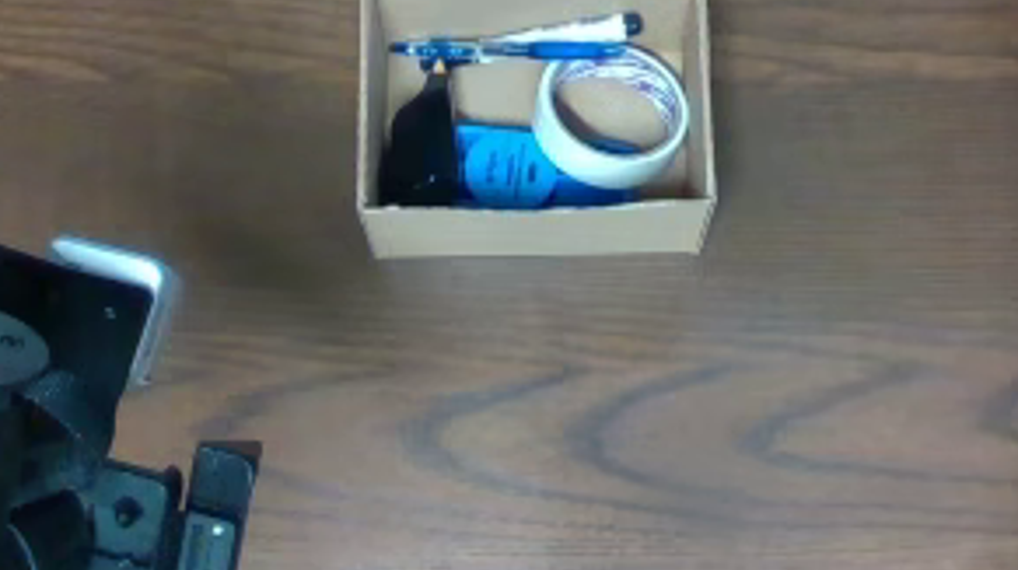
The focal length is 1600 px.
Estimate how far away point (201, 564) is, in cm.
54.6
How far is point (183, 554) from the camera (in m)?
0.547
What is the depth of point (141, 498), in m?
0.522
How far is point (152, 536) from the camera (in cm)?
52.4
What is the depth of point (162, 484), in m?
0.521
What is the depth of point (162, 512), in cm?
52.2
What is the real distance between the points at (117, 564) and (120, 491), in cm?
2.6
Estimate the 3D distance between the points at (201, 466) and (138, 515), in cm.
3.0
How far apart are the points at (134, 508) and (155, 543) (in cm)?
1.3
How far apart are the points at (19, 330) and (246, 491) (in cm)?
12.2
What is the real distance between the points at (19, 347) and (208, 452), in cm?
11.9
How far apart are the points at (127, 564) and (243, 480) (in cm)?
4.6
